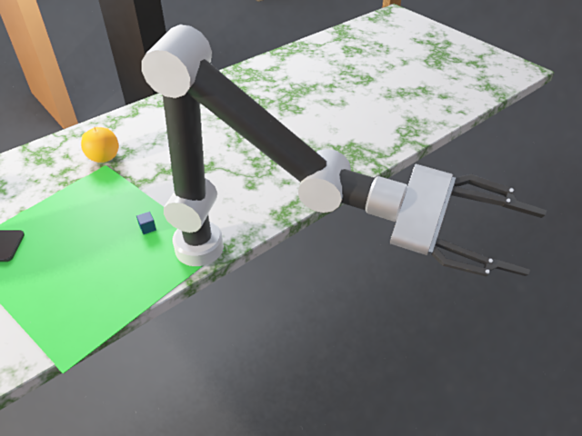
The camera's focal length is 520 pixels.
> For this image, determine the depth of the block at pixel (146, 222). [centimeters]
92.3
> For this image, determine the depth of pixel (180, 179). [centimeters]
76.9
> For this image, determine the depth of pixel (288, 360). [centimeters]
144.4
